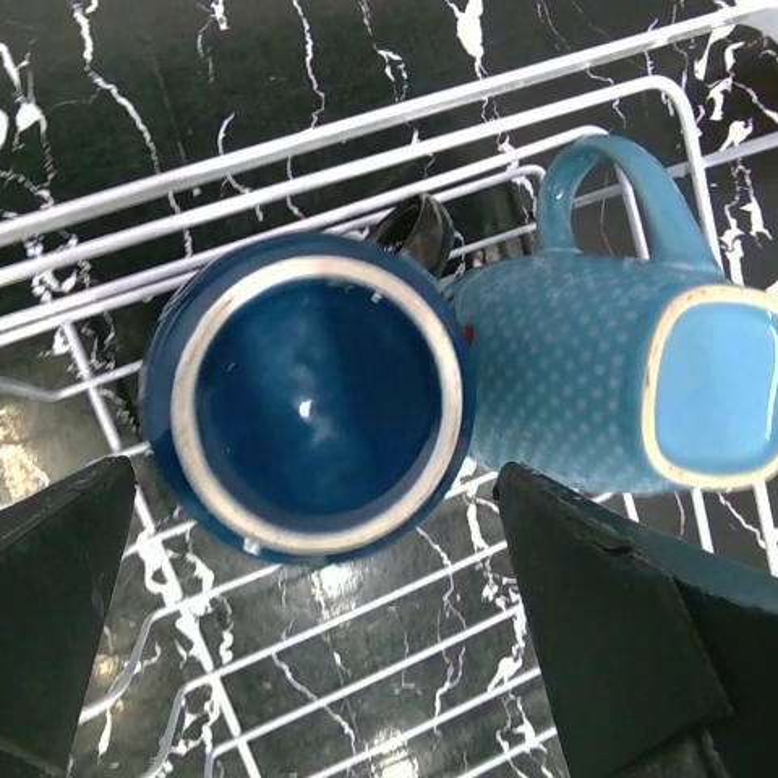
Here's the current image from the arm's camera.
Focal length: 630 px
Estimate how much forward motion is left before the fingertips come level with the handle @ (x=678, y=243). -> 6 cm.
How far does the light teal-blue cup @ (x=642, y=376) lie from the point of view of this shot? -> 15 cm.
What is the lateral distance, with direction, from the gripper tips to the light teal-blue cup? -> 8 cm to the right.
Is the gripper lined up with the handle @ (x=678, y=243) to within 4 cm? -> No.
